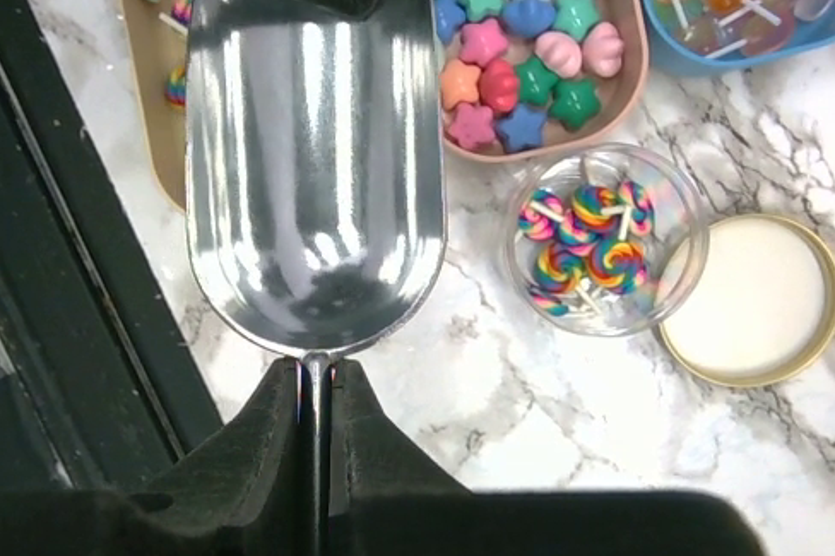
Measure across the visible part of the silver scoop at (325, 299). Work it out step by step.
Actual size ~ 4.6 cm
Edge pixels: (213, 304), (425, 295)
Size in the image = sqrt((425 - 213)**2 + (304 - 295)**2) = 212 px
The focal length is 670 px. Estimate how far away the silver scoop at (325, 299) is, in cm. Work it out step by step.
Depth = focal length * actual size / size in the image = 670 * 4.6 / 212 = 14.5 cm
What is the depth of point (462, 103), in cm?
32.2
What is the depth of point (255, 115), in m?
0.151
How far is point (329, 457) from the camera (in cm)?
9.3
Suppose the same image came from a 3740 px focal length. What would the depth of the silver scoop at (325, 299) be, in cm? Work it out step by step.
Depth = focal length * actual size / size in the image = 3740 * 4.6 / 212 = 81.2 cm
